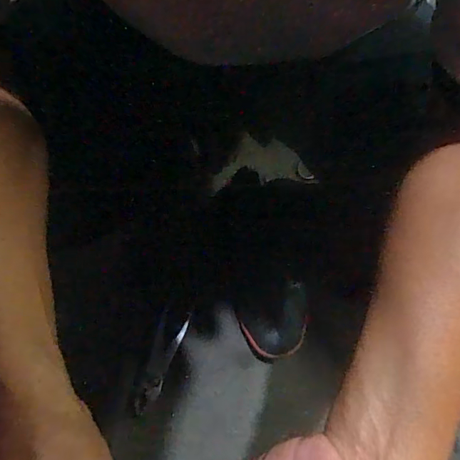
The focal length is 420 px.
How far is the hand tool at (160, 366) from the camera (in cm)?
57.7
